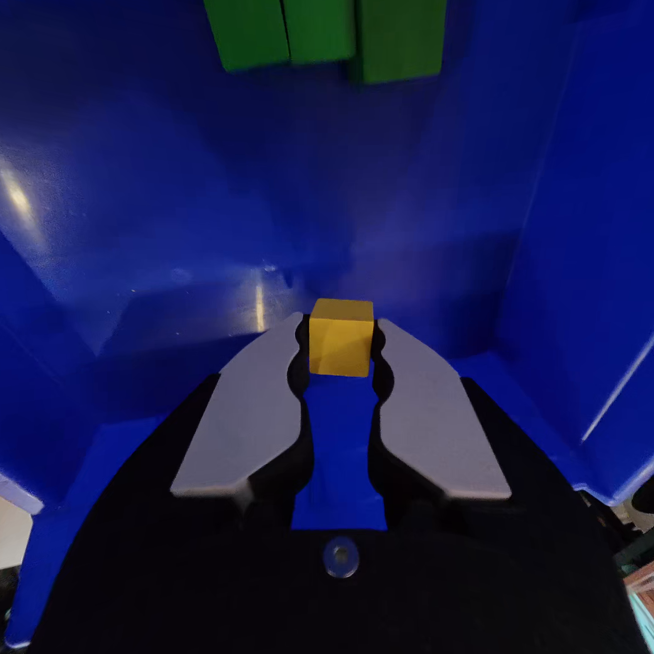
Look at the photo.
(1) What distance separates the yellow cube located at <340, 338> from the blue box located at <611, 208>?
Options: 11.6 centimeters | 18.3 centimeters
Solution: 11.6 centimeters
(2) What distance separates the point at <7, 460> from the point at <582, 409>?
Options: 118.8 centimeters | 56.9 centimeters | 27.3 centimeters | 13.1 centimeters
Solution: 27.3 centimeters
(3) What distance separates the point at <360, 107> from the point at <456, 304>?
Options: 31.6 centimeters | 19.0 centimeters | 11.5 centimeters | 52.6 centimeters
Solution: 11.5 centimeters
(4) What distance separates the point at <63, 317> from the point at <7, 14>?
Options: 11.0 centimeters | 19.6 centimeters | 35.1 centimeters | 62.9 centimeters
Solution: 11.0 centimeters
